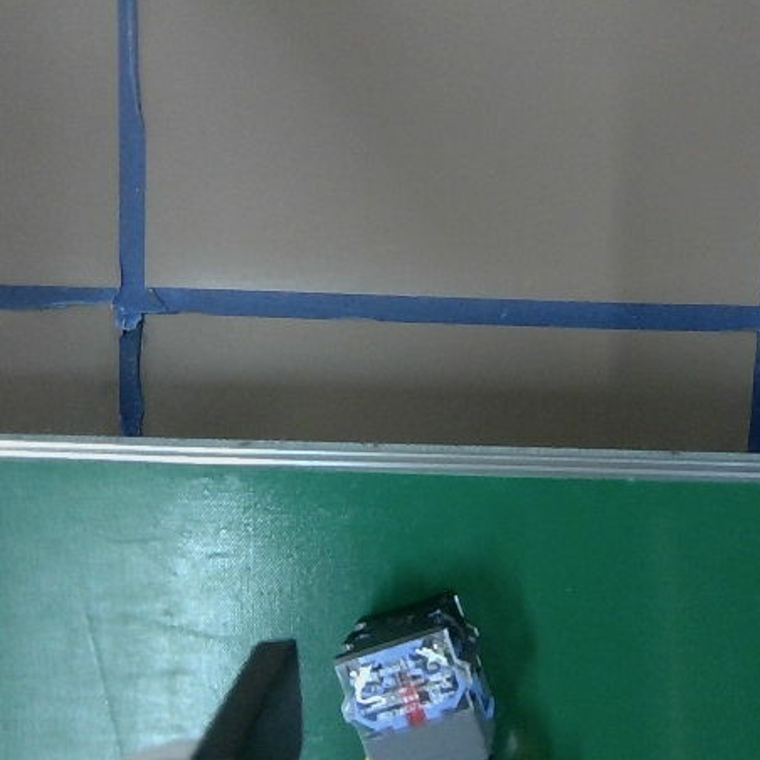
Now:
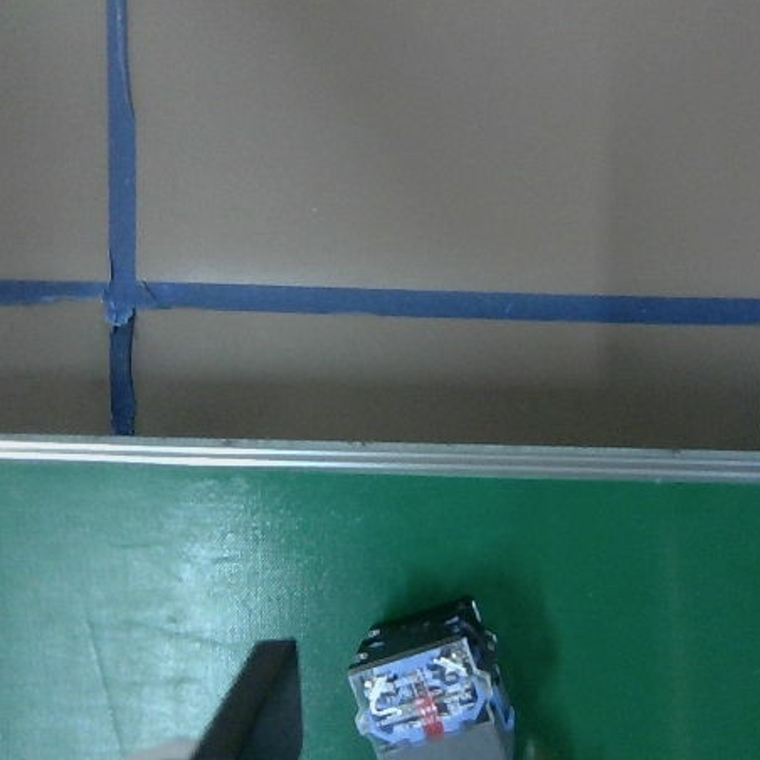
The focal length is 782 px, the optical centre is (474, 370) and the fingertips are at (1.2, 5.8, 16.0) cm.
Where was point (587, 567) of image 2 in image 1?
[569, 563]
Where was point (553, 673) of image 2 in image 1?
[532, 665]
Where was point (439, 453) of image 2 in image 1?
[430, 453]
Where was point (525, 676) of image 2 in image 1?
[506, 668]
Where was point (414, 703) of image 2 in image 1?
[397, 692]
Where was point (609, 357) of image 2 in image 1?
[600, 362]
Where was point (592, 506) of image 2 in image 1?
[577, 505]
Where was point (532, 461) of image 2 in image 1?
[520, 461]
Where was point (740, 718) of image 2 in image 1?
[727, 714]
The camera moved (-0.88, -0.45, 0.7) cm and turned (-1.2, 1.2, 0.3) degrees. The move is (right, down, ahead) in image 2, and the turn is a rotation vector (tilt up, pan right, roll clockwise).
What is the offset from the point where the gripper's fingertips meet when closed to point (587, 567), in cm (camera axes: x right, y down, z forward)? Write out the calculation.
In image 1: (569, 563)
Lens distortion: small
Corrected for the turn = (569, 563) rotated by (1.2, -1.2, -0.3) degrees = (553, 545)
Parallax in x = 553 − 587 = -34 px
Pixels from centre = 553 − 474 = 79 px
Depth = (focal length × move right − pixels from centre × move ahead) / parallax = (782 × (-0.88) − 79 × 0.7) / (-34) = (-688.16 − 55.3) / (-34) = -743.46 / (-34) = 21.9 cm
Right of the camera = (x − centre x) × depth / focal length = (587 − 474) × 21.9 / 782 = 3.2 cm
Down from the camera = (y − centre y) × depth / focal length = (567 − 370) × 21.9 / 782 = 5.5 cm
Offset = (right, down, depth) − fingertips = (3.2, 5.5, 21.9) − (1.2, 5.8, 16.0) = (2.0, -0.3, 5.9) cm
Would closing now pinch that exact spot? no
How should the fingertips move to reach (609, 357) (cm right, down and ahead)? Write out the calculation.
In image 1: (600, 362)
Lens distortion: small
Corrected for the turn = (600, 362) rotated by (1.2, -1.2, -0.3) degrees = (583, 345)
Parallax in x = 583 − 609 = -26 px
Pixels from centre = 583 − 474 = 109 px
Depth = (focal length × move right − pixels from centre × move ahead) / parallax = (782 × (-0.88) − 109 × 0.7) / (-26) = (-688.16 − 76.3) / (-26) = -764.46 / (-26) = 29.4 cm
Right of the camera = (x − centre x) × depth / focal length = (609 − 474) × 29.4 / 782 = 5.1 cm
Down from the camera = (y − centre y) × depth / focal length = (357 − 370) × 29.4 / 782 = -0.5 cm
Offset = (right, down, depth) − fingertips = (5.1, -0.5, 29.4) − (1.2, 5.8, 16.0) = (3.9, -6.3, 13.4) cm
Would closing now pinch that exact spot? no
